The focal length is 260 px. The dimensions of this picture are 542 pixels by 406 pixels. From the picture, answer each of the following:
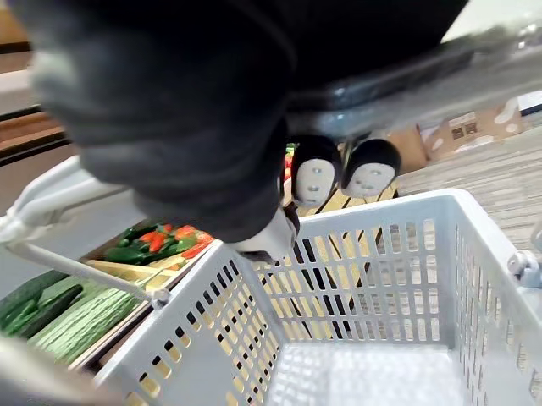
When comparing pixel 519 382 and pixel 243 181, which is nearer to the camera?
pixel 243 181

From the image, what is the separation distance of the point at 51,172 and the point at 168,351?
0.187 m

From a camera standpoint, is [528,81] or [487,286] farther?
[487,286]

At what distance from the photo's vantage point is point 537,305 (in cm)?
10.9

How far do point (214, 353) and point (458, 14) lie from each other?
30.0cm

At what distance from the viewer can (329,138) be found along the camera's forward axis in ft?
0.281

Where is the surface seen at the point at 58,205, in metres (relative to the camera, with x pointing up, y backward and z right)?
(0.003, -0.096, -0.078)

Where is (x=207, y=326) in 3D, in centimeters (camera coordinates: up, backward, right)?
(-11.8, -26.6, -5.9)

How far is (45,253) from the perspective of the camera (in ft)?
0.437

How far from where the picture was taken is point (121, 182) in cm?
6.2

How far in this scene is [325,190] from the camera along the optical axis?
97 mm

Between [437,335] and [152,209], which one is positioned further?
[437,335]

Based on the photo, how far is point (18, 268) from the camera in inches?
6.15

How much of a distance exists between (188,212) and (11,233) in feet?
0.311

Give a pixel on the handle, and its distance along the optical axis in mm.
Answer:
(440,76), 65 mm

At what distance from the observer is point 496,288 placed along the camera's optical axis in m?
0.144

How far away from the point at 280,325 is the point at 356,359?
0.103m

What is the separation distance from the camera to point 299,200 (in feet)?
0.340
